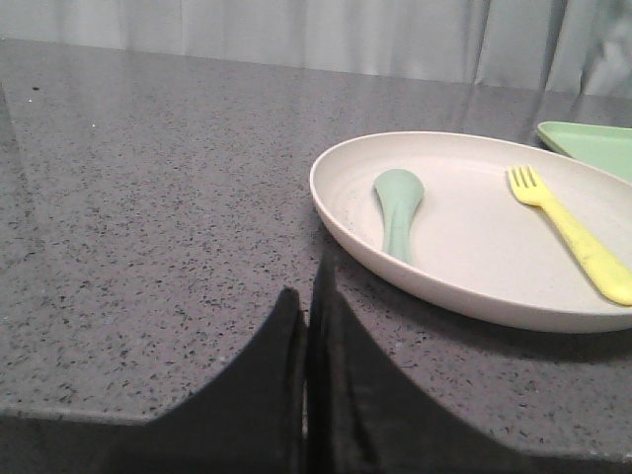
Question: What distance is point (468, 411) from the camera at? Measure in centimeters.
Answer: 18.7 centimeters.

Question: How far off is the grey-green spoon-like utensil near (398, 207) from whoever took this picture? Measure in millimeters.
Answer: 306 millimeters.

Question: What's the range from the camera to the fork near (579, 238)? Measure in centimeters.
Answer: 29.0 centimeters.

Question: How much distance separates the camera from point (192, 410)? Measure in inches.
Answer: 2.6 inches.

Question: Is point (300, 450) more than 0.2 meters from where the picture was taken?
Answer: No.

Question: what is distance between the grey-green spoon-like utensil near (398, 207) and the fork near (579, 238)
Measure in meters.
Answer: 0.107 meters.

